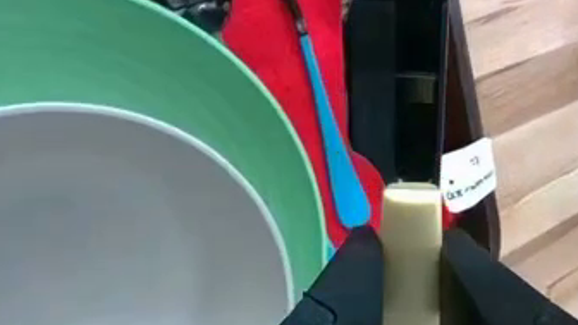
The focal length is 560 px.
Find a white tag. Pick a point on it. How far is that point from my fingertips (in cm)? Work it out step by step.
Where the fingertips would meet: pixel (422, 260), depth ≈ 11.0 cm
White tag: pixel (467, 167), depth ≈ 34.0 cm
Ahead = object depth - fingertip depth = 34.0 - 11.0 = 23.0 cm
Right of the fingertips ≈ 4.9 cm
Down from the fingertips ≈ -1.6 cm
Distance = √(ahead² + right² + down²) = √(23.0² + 4.9² + (-1.6)²) = 23.6 cm
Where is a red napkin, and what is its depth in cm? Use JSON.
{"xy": [260, 36], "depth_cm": 28.4}
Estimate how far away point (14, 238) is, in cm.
23.2
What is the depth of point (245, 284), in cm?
25.1
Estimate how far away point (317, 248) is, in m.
0.282
